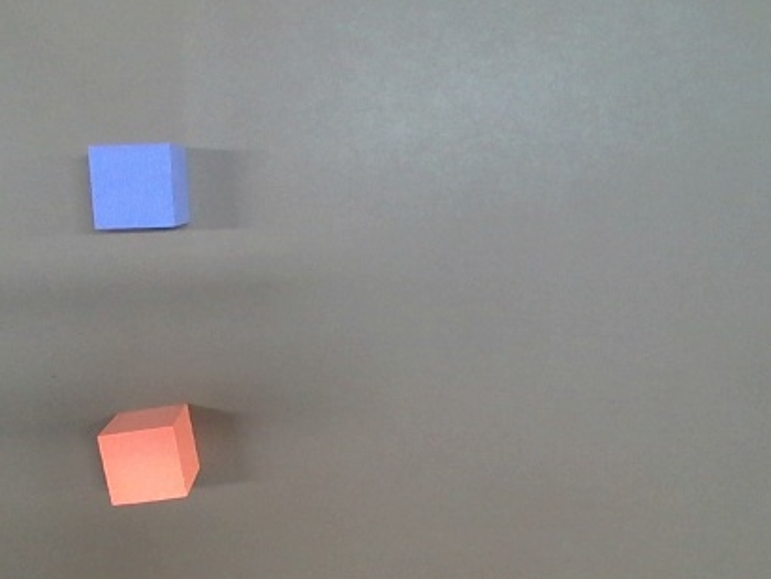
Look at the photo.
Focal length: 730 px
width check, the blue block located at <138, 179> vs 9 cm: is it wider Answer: nope
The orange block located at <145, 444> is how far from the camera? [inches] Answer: The camera is 22.4 in from the orange block located at <145, 444>.
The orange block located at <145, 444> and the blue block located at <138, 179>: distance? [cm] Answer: Around 20.3 cm.
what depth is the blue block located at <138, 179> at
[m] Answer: It's roughly 0.523 m from the lens.
